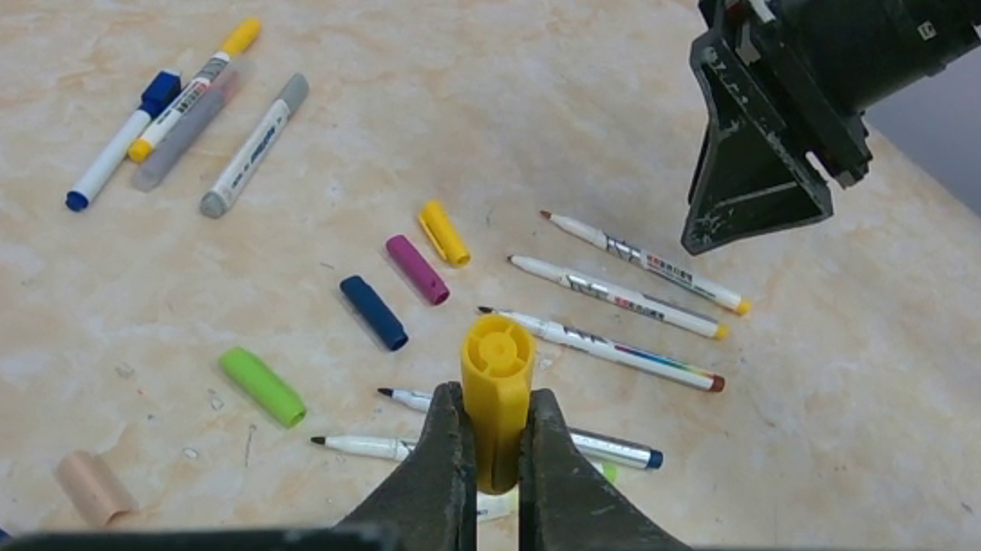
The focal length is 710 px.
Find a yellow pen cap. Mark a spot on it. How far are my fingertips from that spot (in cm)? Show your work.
Where the fingertips would meet: at (505, 406), depth ≈ 14.9 cm
Yellow pen cap: at (438, 224), depth ≈ 38.1 cm
Ahead = object depth − fingertip depth = 38.1 − 14.9 = 23.2 cm
Right of the fingertips ≈ -3.5 cm
Down from the fingertips ≈ -6.8 cm
Distance = √(ahead² + right² + down²) = √(23.2² + (-3.5)² + (-6.8)²) = 24.4 cm
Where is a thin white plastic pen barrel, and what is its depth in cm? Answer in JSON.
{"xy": [221, 197], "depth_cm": 34.8}
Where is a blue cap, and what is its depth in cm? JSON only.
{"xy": [380, 318], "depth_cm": 33.2}
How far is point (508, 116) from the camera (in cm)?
47.6
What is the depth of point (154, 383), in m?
0.29
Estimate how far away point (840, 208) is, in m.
0.53
